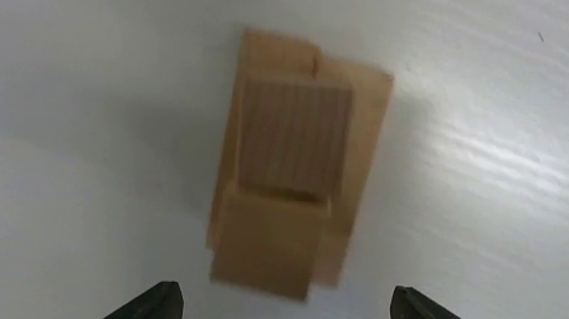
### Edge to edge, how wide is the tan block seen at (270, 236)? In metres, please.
It measures about 0.028 metres.

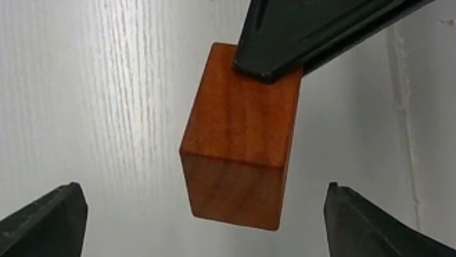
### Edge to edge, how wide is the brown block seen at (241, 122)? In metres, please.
It measures about 0.029 metres.

